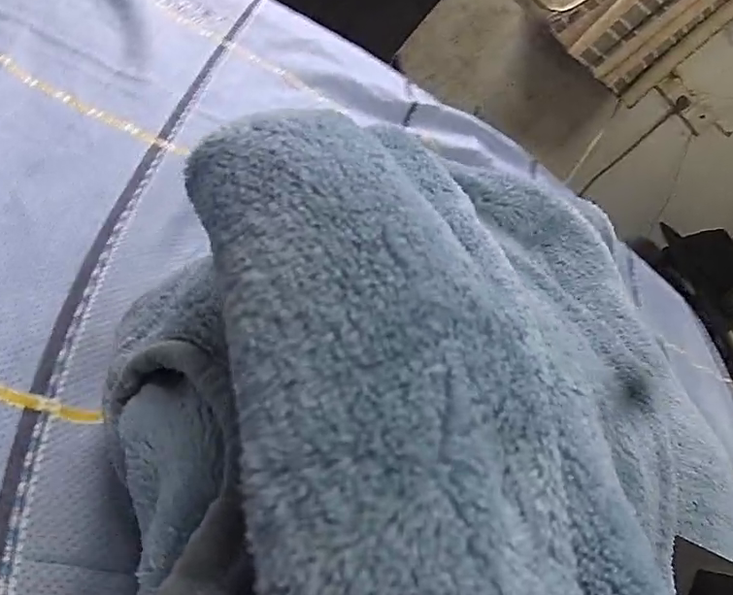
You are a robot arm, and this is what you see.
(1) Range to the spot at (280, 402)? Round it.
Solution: I'd say 0.07 m.
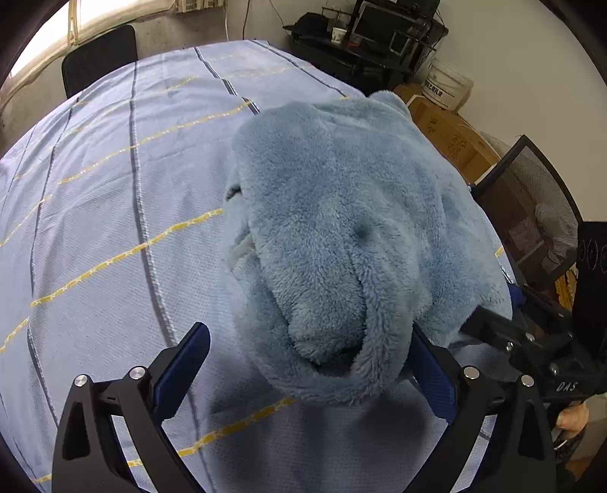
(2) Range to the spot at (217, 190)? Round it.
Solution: I'd say 0.19 m.
